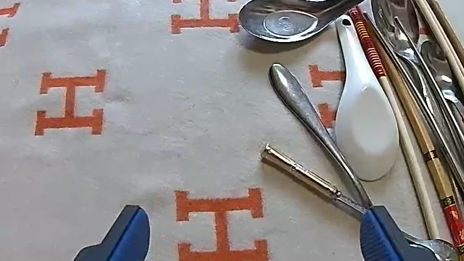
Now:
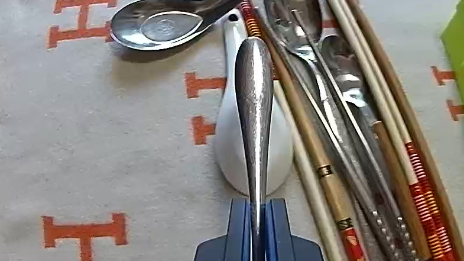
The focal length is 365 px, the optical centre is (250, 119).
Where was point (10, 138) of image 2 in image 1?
[136, 115]
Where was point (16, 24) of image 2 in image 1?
[132, 9]
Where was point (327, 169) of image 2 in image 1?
[433, 153]
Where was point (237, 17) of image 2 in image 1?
[348, 19]
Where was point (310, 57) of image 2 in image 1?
[412, 58]
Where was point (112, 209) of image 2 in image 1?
[248, 184]
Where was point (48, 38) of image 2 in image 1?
[169, 24]
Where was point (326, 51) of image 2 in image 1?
[425, 54]
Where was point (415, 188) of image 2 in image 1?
out of view
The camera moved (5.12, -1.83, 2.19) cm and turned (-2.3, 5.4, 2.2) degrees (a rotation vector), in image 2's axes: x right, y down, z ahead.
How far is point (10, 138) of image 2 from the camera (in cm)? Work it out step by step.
Same point in image 1: (136, 115)
Lens distortion: too large to triangulate
Depth by eye ≈ 17.5 cm
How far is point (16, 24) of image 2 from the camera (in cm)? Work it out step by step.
Same point in image 1: (132, 9)
Lens distortion: too large to triangulate
Depth by eye ≈ 20.4 cm
